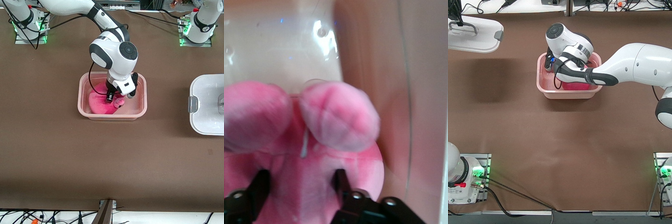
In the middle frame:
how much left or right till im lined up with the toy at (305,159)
0.2 centimeters right.

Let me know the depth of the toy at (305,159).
Looks like 15.1 centimeters.

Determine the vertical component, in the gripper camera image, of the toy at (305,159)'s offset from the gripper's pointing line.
Jog 2.2 centimeters up.

